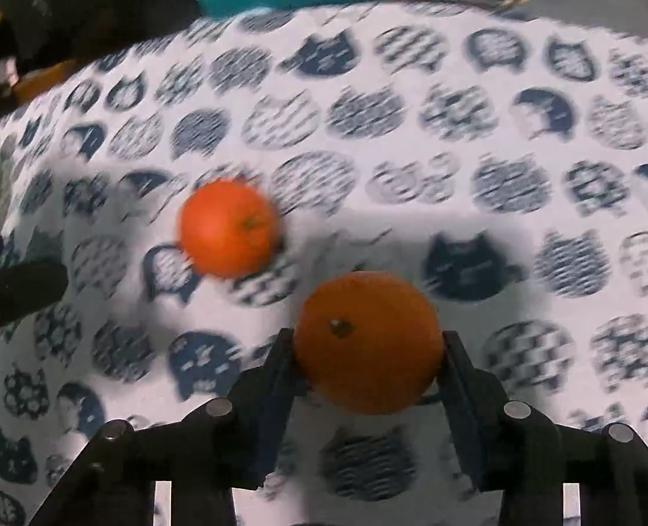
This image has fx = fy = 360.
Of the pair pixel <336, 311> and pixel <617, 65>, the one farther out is pixel <617, 65>.
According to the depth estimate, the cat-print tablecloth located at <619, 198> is 15 centimetres from the camera.
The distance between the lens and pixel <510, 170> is 16 centimetres.
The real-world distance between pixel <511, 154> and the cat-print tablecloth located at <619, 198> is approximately 7 centimetres.
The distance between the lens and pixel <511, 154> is 17 centimetres.
